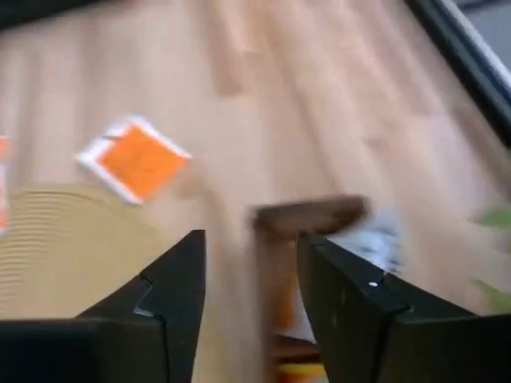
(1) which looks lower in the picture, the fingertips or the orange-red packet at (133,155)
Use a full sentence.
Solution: In the picture, the fingertips appear lower than the orange-red packet at (133,155).
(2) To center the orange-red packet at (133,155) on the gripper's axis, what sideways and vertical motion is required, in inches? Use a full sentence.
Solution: The alignment correction needed for the orange-red packet at (133,155) in the gripper's own frame is 3.8 inches left and 1.1 inches down.
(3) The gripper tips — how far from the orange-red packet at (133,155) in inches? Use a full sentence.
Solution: The straight-line distance between the gripper tips and the orange-red packet at (133,155) is 9.4 inches.
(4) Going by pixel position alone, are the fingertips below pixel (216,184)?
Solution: Yes.
